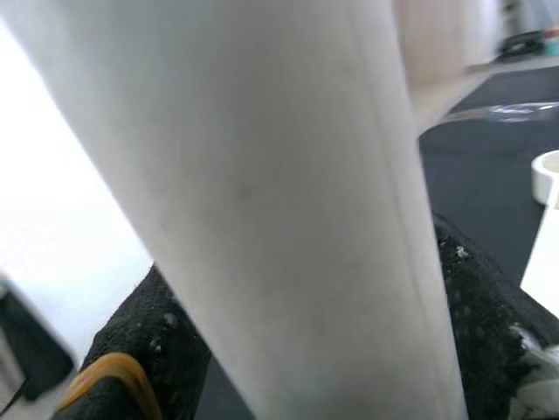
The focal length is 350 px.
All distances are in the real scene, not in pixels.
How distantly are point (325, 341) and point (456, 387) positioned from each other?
28mm

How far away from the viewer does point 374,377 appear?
56mm

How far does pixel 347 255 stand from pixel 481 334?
1.21 inches

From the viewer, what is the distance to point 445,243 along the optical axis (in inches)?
2.76

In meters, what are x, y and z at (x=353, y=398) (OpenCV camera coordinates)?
(0.012, 0.030, 0.057)

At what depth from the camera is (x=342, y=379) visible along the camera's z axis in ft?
0.183

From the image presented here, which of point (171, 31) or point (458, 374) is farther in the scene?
point (458, 374)

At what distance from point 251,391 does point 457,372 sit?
0.037 metres

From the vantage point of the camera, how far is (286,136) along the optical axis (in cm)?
4.7

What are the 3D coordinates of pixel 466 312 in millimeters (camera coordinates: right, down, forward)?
(35, 19, 65)

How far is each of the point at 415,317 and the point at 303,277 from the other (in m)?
0.019

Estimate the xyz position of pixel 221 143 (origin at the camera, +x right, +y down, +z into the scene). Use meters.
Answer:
(-0.008, -0.009, 0.048)

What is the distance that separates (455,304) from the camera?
0.222 feet

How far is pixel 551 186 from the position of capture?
1.324 feet

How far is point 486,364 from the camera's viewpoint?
61 millimetres

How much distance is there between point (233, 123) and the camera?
0.153 ft

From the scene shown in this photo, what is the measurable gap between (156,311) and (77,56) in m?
0.042

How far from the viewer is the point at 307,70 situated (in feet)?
0.151

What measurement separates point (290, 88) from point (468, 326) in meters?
0.054
